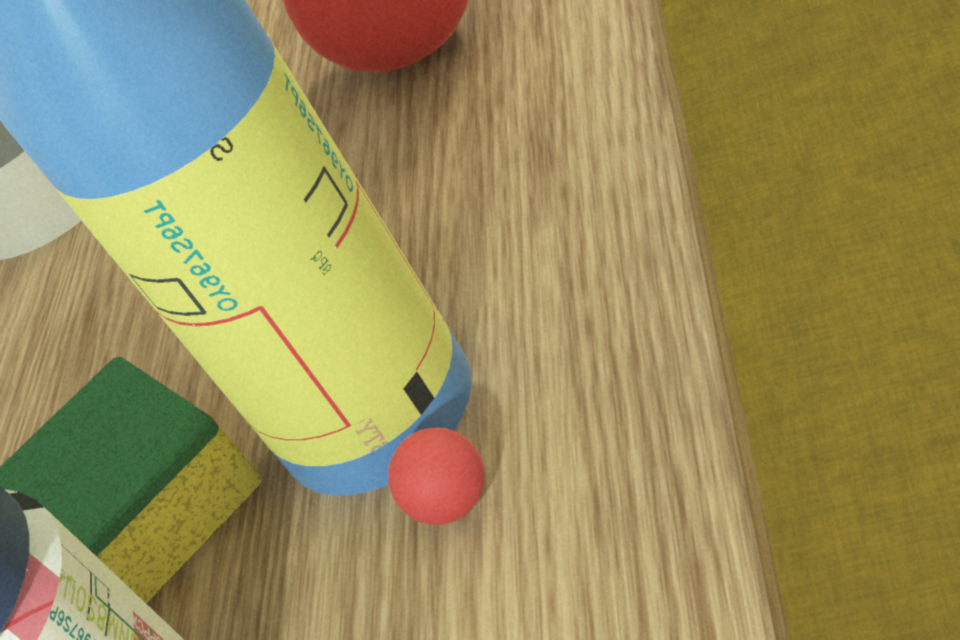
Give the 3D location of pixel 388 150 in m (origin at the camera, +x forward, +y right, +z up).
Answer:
(0.515, -0.035, 0.065)

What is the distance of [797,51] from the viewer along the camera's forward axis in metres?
1.690

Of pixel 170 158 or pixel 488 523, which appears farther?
pixel 488 523

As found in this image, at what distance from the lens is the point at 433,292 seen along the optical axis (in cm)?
44.6

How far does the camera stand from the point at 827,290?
4.598 ft

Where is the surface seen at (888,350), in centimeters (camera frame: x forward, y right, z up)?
(131.7, 40.0, -3.0)

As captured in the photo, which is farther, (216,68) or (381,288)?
(381,288)

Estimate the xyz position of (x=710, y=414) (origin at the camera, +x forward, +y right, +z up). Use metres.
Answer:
(0.364, 0.062, -0.026)

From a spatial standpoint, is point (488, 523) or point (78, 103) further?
point (488, 523)

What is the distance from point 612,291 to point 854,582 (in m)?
0.837

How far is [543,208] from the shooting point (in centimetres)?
45.3

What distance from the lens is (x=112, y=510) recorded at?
38.5 centimetres

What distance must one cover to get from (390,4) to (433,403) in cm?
18.4

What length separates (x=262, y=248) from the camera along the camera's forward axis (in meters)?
0.334

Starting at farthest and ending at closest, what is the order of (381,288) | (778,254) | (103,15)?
(778,254), (381,288), (103,15)

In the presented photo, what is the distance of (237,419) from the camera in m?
0.442

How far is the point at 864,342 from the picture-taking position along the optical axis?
52.59 inches

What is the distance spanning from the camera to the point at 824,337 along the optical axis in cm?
136.1

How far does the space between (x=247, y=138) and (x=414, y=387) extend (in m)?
0.095

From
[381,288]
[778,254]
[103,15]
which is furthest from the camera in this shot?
[778,254]

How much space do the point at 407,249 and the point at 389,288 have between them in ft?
0.328

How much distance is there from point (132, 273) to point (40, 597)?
9.7 cm

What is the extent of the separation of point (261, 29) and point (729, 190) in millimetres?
1284
